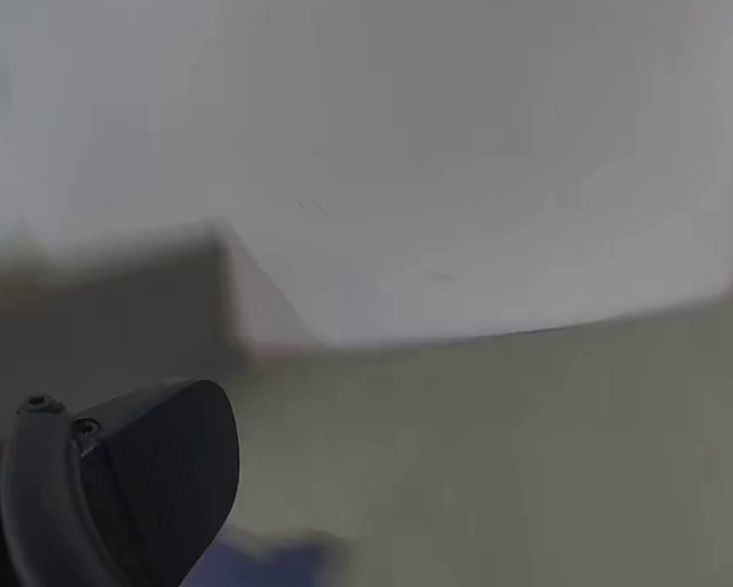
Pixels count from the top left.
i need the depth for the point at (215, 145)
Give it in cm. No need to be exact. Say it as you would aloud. One hundred thirty-two centimetres
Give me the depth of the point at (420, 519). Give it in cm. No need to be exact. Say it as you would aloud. Fifty-eight centimetres
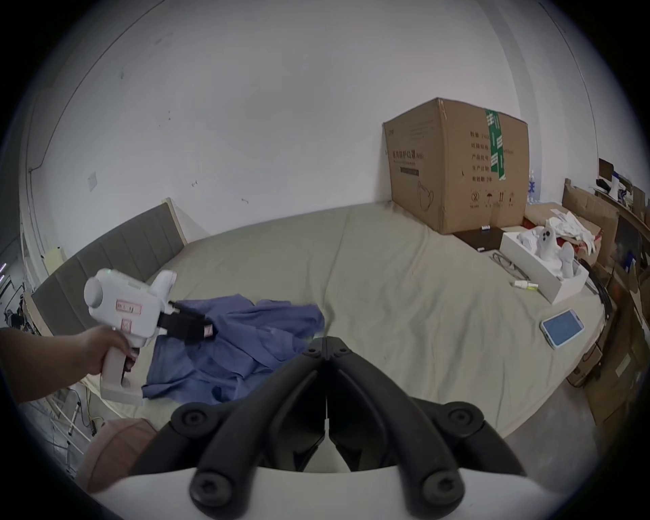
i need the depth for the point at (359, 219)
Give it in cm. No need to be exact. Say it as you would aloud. Eighty-nine centimetres
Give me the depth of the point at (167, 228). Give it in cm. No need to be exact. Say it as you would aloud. One hundred one centimetres
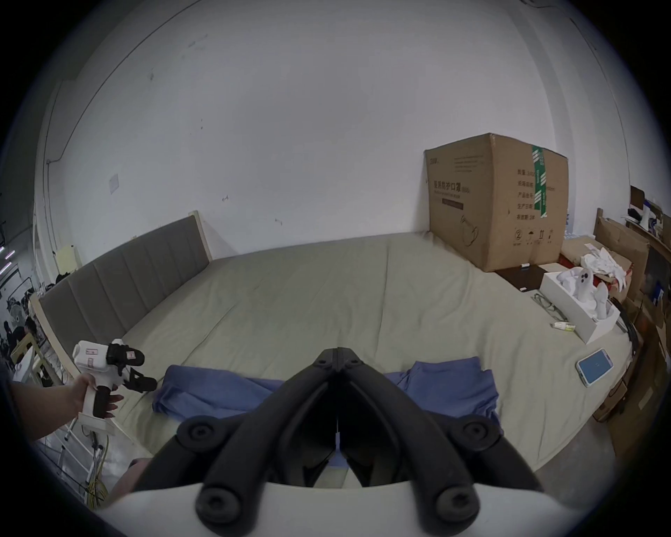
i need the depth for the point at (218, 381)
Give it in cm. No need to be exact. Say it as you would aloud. Thirty-four centimetres
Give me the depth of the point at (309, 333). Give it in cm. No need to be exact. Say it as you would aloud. Forty-seven centimetres
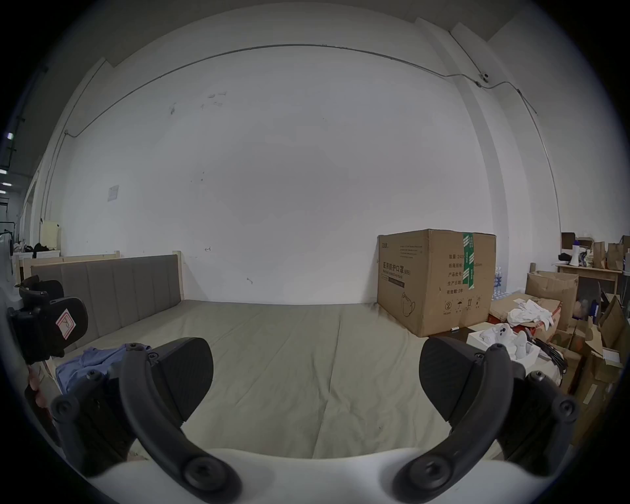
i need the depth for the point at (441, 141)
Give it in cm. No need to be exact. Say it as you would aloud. One hundred twenty-nine centimetres
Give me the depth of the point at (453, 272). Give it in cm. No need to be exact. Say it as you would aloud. Seventy-one centimetres
